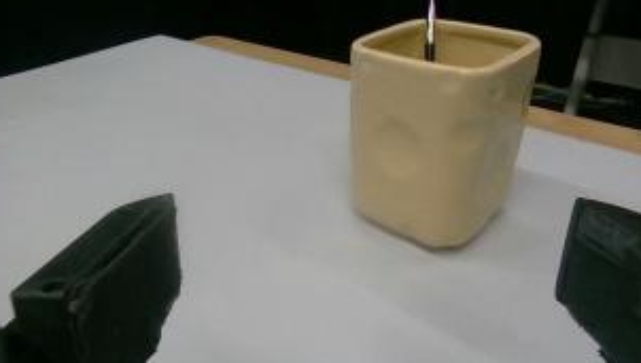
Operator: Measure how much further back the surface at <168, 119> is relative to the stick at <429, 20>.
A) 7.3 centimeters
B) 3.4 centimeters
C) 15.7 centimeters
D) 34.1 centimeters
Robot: C
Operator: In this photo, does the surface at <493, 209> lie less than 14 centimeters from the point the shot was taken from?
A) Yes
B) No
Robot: B
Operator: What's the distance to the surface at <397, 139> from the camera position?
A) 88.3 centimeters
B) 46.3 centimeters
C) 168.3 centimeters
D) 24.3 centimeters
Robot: D
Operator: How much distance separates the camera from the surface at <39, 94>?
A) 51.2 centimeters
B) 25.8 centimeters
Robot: A
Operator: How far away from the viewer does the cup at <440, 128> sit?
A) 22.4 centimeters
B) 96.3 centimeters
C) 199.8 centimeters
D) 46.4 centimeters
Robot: A
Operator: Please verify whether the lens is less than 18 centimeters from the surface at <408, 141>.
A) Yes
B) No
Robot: B
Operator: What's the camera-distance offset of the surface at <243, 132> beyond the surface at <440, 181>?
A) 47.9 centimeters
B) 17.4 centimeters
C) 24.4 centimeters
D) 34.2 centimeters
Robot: B
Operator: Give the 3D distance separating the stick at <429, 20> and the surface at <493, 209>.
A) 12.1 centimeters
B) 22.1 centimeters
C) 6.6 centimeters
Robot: A
